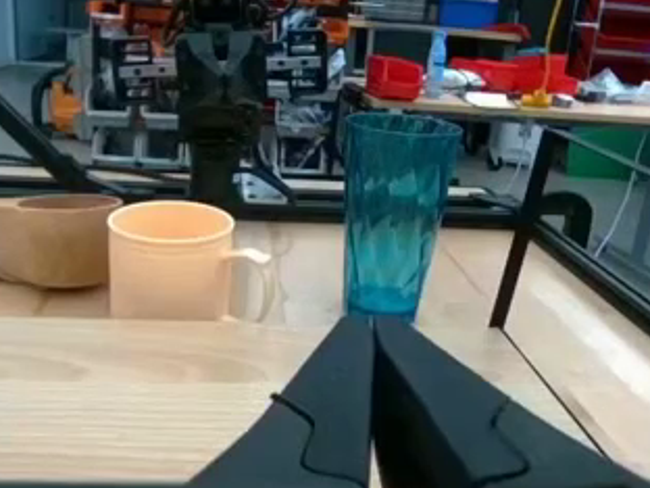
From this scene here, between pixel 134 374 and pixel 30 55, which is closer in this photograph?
pixel 134 374

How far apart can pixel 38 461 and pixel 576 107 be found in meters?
2.578

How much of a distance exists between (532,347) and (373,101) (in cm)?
187.0

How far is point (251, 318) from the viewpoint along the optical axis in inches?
18.52

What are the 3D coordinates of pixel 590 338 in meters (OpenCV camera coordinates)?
(0.213, 0.076, 0.552)

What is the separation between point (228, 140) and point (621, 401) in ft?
1.492

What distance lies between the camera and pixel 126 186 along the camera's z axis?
0.769m

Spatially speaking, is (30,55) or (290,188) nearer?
(290,188)

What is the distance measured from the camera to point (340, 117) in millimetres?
2391

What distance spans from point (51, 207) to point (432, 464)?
0.552 meters

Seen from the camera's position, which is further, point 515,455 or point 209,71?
point 209,71

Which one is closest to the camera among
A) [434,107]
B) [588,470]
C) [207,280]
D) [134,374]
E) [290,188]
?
[588,470]

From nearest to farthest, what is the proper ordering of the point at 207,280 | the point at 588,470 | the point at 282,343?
the point at 588,470 → the point at 282,343 → the point at 207,280

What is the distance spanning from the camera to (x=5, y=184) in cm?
74.4

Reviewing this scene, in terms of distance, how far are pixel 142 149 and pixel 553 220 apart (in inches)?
67.24

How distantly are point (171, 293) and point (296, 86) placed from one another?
0.932ft

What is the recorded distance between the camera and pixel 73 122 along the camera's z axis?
396.0 cm

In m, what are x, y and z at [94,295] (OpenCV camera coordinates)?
(-0.188, 0.041, 0.543)

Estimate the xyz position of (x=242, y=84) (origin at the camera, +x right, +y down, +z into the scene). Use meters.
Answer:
(-0.071, -0.136, 0.568)

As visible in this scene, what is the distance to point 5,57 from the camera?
4.656 meters

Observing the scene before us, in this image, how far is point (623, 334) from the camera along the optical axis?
0.566 meters

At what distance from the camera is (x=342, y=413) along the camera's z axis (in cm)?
7.1

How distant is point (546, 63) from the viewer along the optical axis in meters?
2.584
